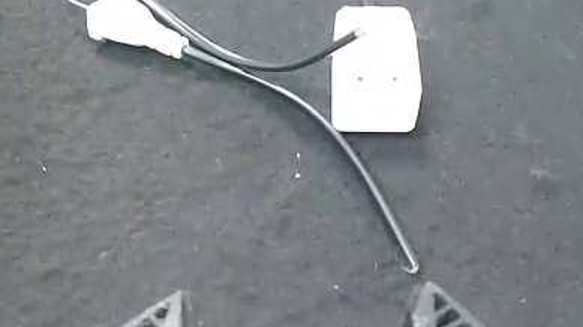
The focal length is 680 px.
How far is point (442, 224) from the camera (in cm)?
22.6
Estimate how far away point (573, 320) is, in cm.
20.7
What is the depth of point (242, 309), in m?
0.212
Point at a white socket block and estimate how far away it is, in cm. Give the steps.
Location: (375, 74)
Opposite edges: (331, 69), (418, 69)
Size in the image = 418 − 331 = 87 px
Physical size ≈ 3.0 cm
Distance = focal length × physical size / size in the image = 680 × 3.0 / 87 = 23.4 cm
